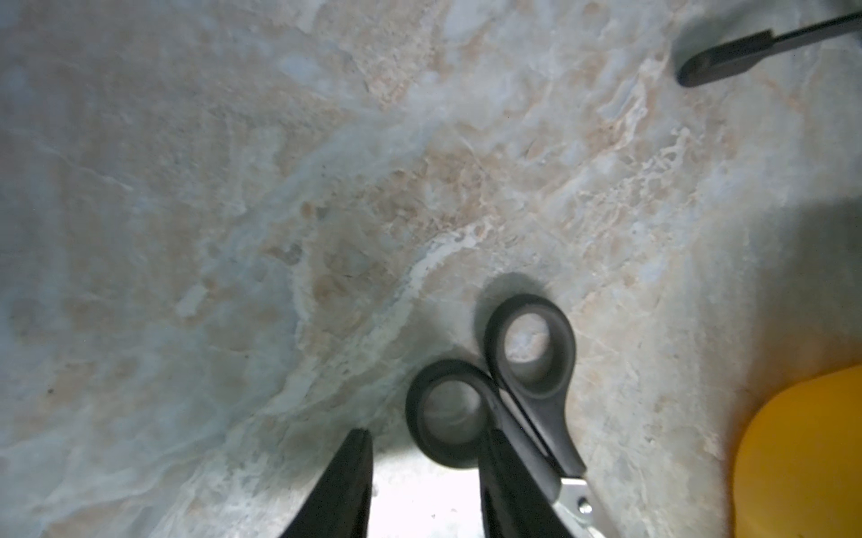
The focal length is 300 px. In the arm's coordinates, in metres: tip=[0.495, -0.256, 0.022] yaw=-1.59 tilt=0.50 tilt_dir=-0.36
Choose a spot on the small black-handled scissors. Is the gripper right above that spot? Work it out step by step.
Small black-handled scissors: at (552, 460)
Going straight down, the gripper lands at: (421, 432)
Gap right in the image ~ 0.048 m
Gap up in the image ~ -0.014 m
Image right, in the arm's axes = (cos(yaw), sin(yaw)) = (cos(-1.59), sin(-1.59)) = (-0.019, -1.000)
Image up, in the arm's axes = (-sin(yaw), cos(yaw)) = (1.000, -0.019)
Move = gap right * image right + gap up * image up = 0.048 * (-0.019, -1.000) + (-0.014) * (1.000, -0.019) = (-0.015, -0.048) m
Target = tip + move = (0.495, -0.256) + (-0.015, -0.048) = (0.480, -0.304) m
Distance to move = sqrt((-0.015)**2 + (-0.048)**2) = 0.050 m
Lined up (within 0.02 m)? 0.050 >= 0.02, so no
